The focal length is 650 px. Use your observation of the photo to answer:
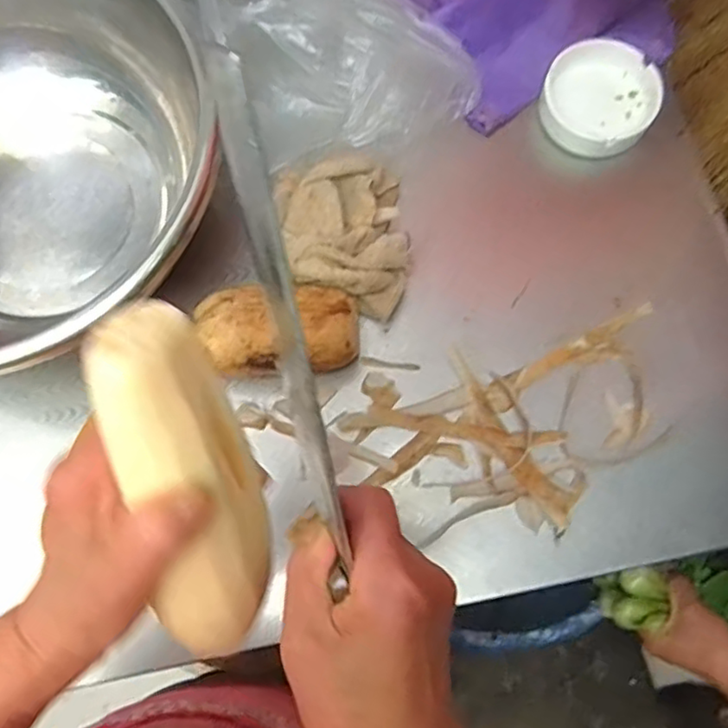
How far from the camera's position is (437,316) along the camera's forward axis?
568 millimetres

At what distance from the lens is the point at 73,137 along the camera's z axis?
2.304ft

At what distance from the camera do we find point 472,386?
54.6 centimetres

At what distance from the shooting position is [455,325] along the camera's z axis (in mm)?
564

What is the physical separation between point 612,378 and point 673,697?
3.333 ft

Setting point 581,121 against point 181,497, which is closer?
point 181,497

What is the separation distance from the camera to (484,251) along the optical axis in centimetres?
58.7

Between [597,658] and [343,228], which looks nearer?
[343,228]

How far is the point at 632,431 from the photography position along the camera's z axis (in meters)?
0.526

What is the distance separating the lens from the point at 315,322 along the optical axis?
497 mm

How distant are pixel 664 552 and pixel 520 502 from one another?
118 mm

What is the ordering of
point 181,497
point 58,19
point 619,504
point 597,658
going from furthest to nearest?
1. point 597,658
2. point 58,19
3. point 619,504
4. point 181,497

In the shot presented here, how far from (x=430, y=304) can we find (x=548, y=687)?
0.968 m

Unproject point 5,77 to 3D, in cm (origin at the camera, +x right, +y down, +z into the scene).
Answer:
(-33.4, -26.7, 60.1)

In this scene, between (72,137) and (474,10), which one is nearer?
(474,10)

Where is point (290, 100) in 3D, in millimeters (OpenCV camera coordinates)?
(-70, -253, 619)

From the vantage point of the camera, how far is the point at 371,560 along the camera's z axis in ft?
0.857

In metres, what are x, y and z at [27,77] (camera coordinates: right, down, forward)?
(-0.320, -0.272, 0.612)

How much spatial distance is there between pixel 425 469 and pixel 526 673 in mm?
890

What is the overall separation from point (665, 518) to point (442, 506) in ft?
0.585

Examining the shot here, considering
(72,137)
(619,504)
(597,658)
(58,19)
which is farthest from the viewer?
(597,658)

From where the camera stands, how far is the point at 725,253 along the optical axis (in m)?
0.578

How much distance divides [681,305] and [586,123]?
0.615 ft
